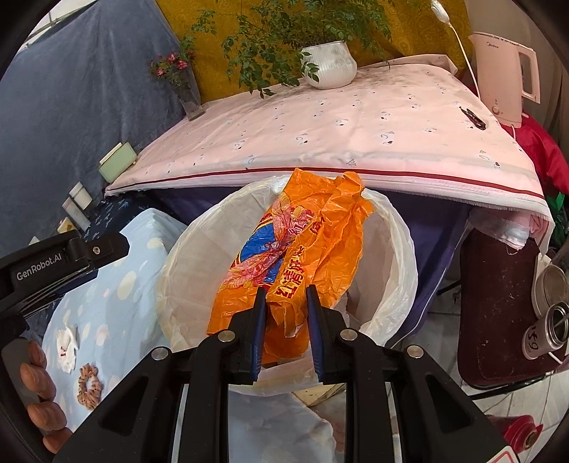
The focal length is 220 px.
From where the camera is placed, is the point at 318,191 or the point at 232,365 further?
the point at 318,191

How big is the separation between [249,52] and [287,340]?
62.9cm

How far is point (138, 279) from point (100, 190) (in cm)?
93.9

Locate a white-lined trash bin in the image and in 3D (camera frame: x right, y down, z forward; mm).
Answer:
(170, 270), at (-132, 36, 229)

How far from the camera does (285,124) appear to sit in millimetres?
382

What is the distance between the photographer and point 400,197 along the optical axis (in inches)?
10.46

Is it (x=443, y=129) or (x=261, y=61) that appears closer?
(x=443, y=129)

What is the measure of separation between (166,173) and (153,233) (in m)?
0.159

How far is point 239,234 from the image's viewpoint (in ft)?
1.054

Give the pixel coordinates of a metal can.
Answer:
(554, 327)

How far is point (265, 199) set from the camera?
11.72 inches

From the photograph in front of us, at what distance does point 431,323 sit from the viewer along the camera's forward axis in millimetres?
715

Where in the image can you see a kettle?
(504, 74)

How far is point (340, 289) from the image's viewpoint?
0.124 meters

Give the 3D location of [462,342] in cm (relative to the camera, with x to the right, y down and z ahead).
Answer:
(37.0, 21.6, 31.2)

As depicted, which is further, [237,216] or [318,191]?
[237,216]

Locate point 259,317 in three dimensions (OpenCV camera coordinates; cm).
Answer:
(-1.1, 3.4, 9.1)

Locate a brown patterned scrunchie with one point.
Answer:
(88, 384)

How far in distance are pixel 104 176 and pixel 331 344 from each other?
42.31 inches

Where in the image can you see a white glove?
(65, 343)

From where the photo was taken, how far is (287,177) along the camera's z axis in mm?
274

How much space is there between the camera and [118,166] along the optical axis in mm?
736
